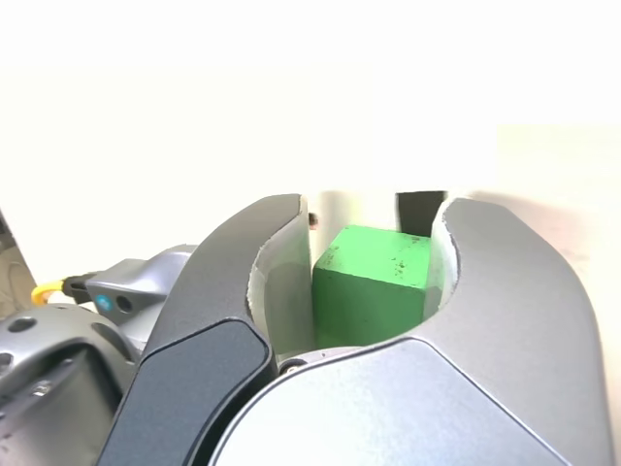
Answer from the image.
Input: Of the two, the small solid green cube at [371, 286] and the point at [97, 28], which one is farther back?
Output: the point at [97, 28]
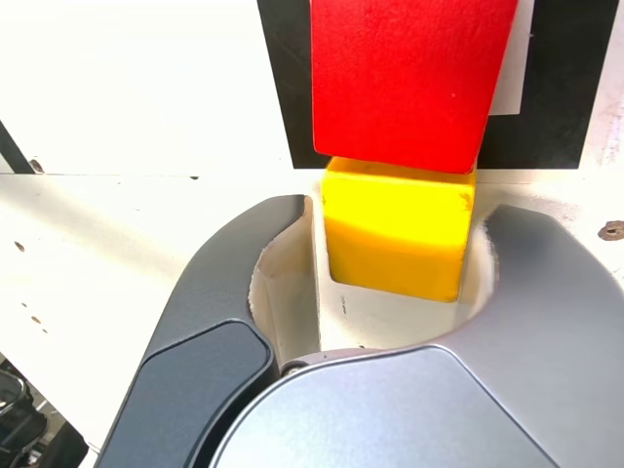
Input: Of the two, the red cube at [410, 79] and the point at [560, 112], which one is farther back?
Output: the point at [560, 112]
